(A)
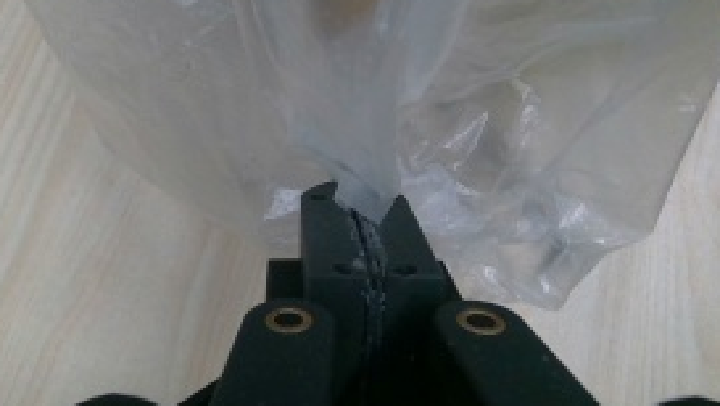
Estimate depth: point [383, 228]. 10.4 cm.
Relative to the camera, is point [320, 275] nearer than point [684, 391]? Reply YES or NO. YES.
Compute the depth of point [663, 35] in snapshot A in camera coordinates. 19.1 cm.
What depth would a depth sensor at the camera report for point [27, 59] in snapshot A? 19.3 cm.
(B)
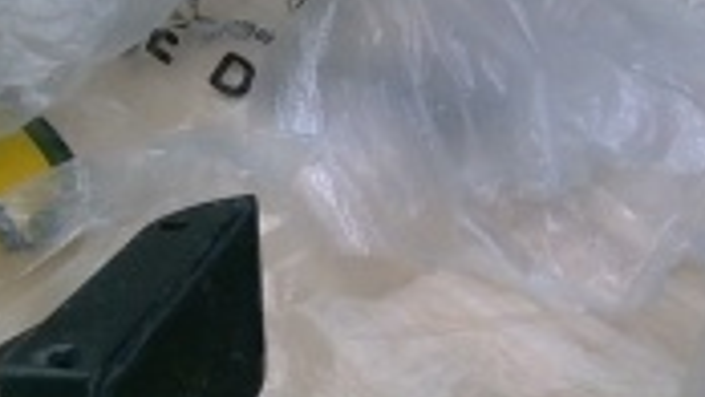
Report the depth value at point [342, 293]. 19.8 cm.
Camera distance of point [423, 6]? 21.1 cm.
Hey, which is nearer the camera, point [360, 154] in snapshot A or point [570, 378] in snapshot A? Point [570, 378] in snapshot A.
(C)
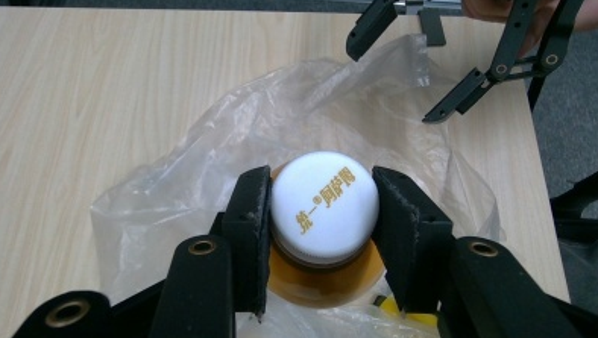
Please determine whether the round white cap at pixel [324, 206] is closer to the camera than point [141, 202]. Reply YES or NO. YES.
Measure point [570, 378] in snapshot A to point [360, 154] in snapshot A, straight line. 7.7 cm.
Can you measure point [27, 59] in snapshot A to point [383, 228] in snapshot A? 16.2 cm.
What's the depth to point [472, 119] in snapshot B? 20.3 cm.
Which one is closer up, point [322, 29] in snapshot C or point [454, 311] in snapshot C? Point [454, 311] in snapshot C.
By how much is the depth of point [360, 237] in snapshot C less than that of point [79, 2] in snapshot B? 12.3 cm.
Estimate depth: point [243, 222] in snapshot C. 7.2 cm.
